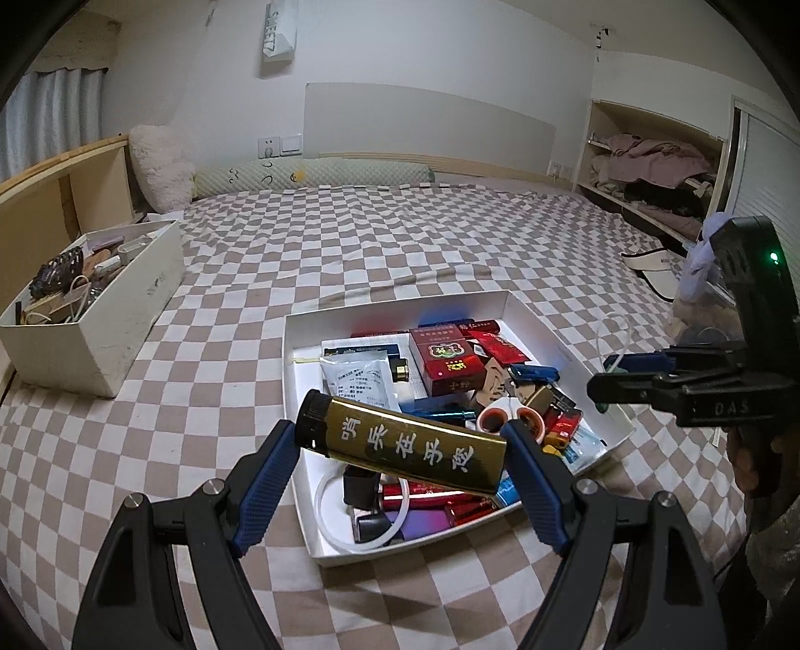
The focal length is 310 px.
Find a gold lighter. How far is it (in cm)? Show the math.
Location: (415, 445)
Edge pixels: (392, 474), (407, 414)
Apparent size = √((407 - 392)² + (474 - 414)²) = 62 px
True size ≈ 2.2 cm
Depth = focal length × true size / apparent size = 310 × 2.2 / 62 = 11.0 cm
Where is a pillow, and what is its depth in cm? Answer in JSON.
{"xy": [163, 168], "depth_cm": 59.2}
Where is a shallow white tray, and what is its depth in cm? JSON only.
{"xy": [395, 308], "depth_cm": 38.1}
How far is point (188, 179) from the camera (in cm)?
72.8
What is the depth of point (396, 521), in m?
0.190
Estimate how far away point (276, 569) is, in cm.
17.0
